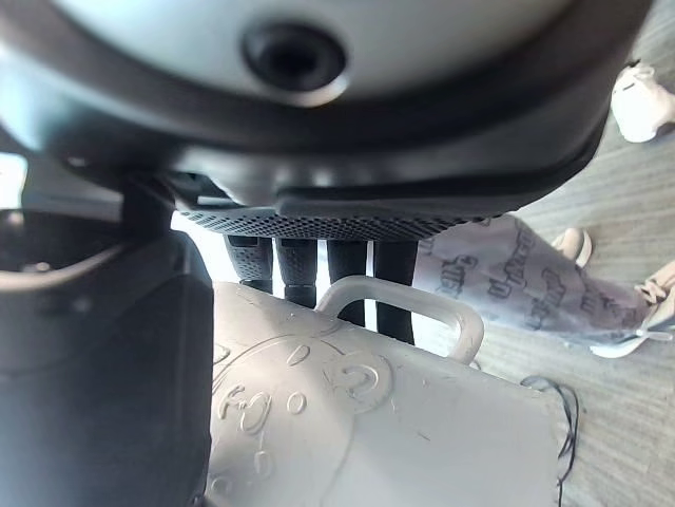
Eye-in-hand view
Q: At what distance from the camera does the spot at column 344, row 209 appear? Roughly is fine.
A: Approx. 3 inches
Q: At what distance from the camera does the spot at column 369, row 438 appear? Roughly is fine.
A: Approx. 3 inches
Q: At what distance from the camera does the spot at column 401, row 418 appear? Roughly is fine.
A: Approx. 3 inches
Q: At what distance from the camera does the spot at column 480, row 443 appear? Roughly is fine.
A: Approx. 3 inches
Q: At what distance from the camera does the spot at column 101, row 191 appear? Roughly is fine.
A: Approx. 2 inches
